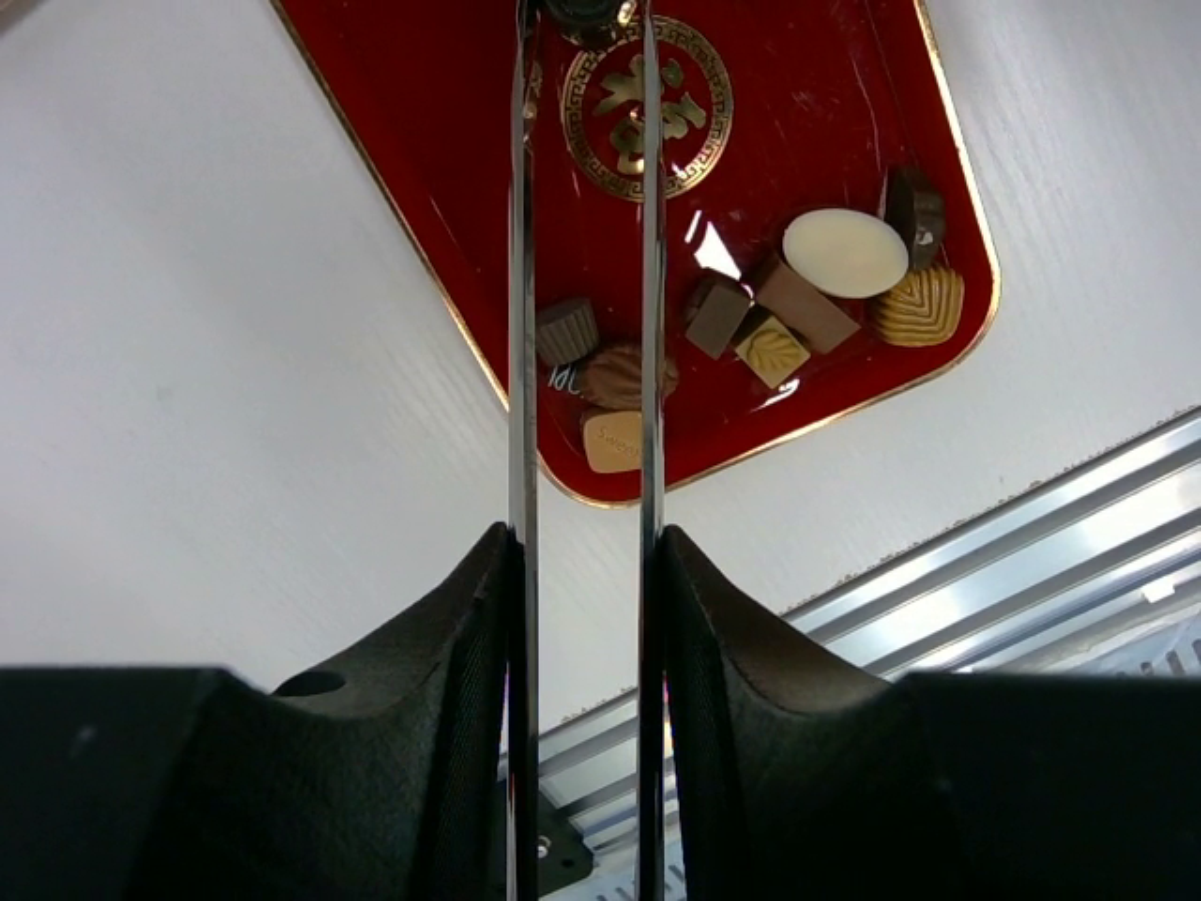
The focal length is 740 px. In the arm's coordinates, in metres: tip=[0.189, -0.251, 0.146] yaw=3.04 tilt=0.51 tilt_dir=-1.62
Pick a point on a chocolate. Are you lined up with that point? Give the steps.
Chocolate: pixel (798, 305)
Where the gripper would land: (598, 389)
Error right in the image ≈ 0.065 m
Error up in the image ≈ 0.029 m
Image right, in the arm's axes = (cos(yaw), sin(yaw)) = (cos(3.04), sin(3.04)) = (-0.995, 0.101)
Image up, in the arm's axes = (-sin(yaw), cos(yaw)) = (-0.101, -0.995)
Move = error right × image right + error up × image up = 0.065 × (-0.995, 0.101) + 0.029 × (-0.101, -0.995) = (-0.068, -0.022) m
Target = tip + move = (0.189, -0.251) + (-0.068, -0.022) = (0.121, -0.273) m
Length of the move = √((-0.068)² + (-0.022)²) = 0.071 m
Lined up (within 0.02 m)? 0.071 ≥ 0.02, so no
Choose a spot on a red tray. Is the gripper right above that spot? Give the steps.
Red tray: pixel (819, 94)
Where the gripper would land: (598, 389)
Error right in the image ≈ 0.071 m
Error up in the image ≈ 0.094 m
Image right, in the arm's axes = (cos(yaw), sin(yaw)) = (cos(3.04), sin(3.04)) = (-0.995, 0.101)
Image up, in the arm's axes = (-sin(yaw), cos(yaw)) = (-0.101, -0.995)
Move = error right × image right + error up × image up = 0.071 × (-0.995, 0.101) + 0.094 × (-0.101, -0.995) = (-0.080, -0.086) m
Target = tip + move = (0.189, -0.251) + (-0.080, -0.086) = (0.109, -0.337) m
Length of the move = √((-0.080)² + (-0.086)²) = 0.117 m
Lined up (within 0.02 m)? 0.117 ≥ 0.02, so no
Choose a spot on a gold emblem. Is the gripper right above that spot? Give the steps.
Gold emblem: pixel (603, 94)
Where the gripper would land: (598, 389)
Error right in the image ≈ 0.002 m
Error up in the image ≈ 0.093 m
Image right, in the arm's axes = (cos(yaw), sin(yaw)) = (cos(3.04), sin(3.04)) = (-0.995, 0.101)
Image up, in the arm's axes = (-sin(yaw), cos(yaw)) = (-0.101, -0.995)
Move = error right × image right + error up × image up = 0.002 × (-0.995, 0.101) + 0.093 × (-0.101, -0.995) = (-0.011, -0.092) m
Target = tip + move = (0.189, -0.251) + (-0.011, -0.092) = (0.178, -0.343) m
Length of the move = √((-0.011)² + (-0.092)²) = 0.093 m
Lined up (within 0.02 m)? 0.093 ≥ 0.02, so no
